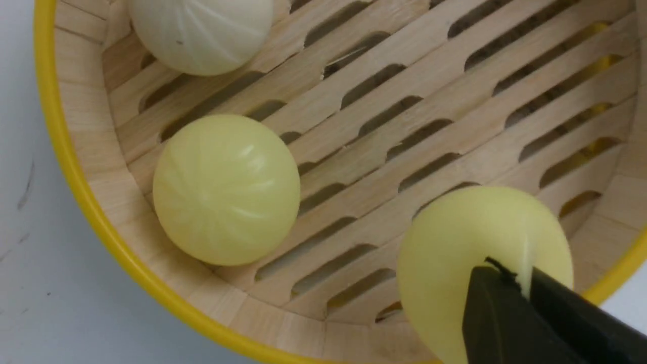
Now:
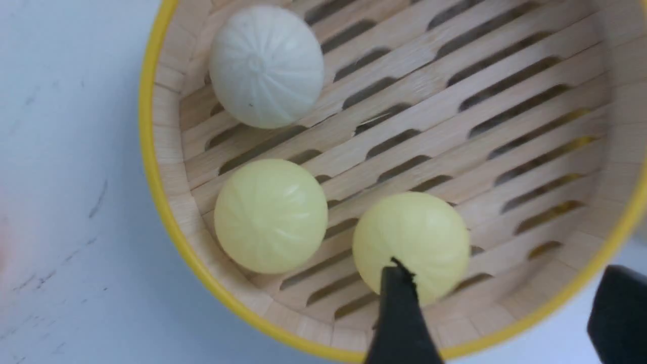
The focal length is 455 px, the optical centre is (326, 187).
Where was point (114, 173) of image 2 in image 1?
[41, 154]
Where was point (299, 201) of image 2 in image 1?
[257, 167]
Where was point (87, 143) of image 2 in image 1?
[4, 120]
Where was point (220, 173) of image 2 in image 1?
[162, 139]
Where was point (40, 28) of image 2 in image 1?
out of view
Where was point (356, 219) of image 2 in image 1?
[339, 185]
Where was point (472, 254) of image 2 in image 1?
hidden
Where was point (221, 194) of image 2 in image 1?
[156, 166]
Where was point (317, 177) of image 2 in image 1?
[283, 135]
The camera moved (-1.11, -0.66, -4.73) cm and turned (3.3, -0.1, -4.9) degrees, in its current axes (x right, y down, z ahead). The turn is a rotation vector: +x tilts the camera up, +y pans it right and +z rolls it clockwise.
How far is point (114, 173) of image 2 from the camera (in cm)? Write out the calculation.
Match in image 1: (41, 154)
Lens distortion: small
Corrected for the turn = (41, 154) rotated by (-3.3, 0.1, 4.9) degrees = (46, 156)
Disparity in x = 46 - 114 = -68 px
Pixels from centre = 46 - 326 = -280 px
Depth = (focal length * move right - pixels from centre * move ahead) / disparity = (455 * (-1.11) - (-280) * (-4.73)) / (-68) = (-505.05 - 1324.4) / (-68) = -1829.45 / (-68) = 26.9 cm
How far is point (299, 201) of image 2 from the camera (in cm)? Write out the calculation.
Match in image 1: (257, 167)
Lens distortion: small
Corrected for the turn = (257, 167) rotated by (-3.3, 0.1, 4.9) degrees = (259, 187)
Disparity in x = 259 - 299 = -40 px
Pixels from centre = 259 - 326 = -67 px
Depth = (focal length * move right - pixels from centre * move ahead) / disparity = (455 * (-1.11) - (-67) * (-4.73)) / (-40) = (-505.05 - 316.91) / (-40) = -821.96 / (-40) = 20.5 cm
